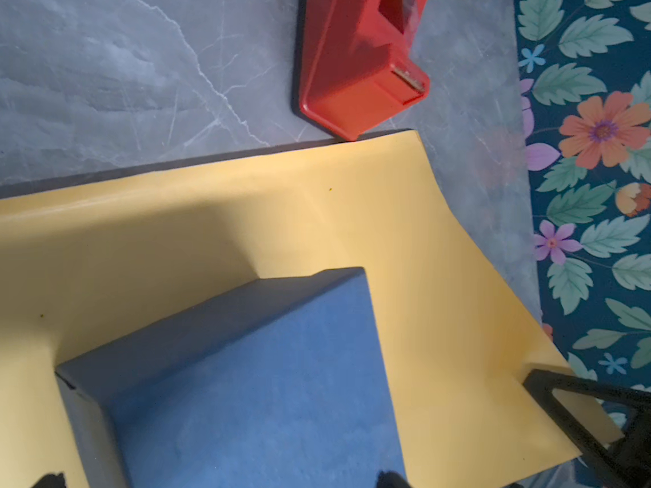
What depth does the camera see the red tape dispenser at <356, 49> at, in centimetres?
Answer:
25.0
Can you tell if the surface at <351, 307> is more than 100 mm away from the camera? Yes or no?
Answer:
Yes.
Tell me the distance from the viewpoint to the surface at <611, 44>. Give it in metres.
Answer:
0.608
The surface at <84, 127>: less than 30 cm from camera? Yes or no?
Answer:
Yes.
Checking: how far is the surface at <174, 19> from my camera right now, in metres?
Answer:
0.204
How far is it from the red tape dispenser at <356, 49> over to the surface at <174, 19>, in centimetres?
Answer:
10.8
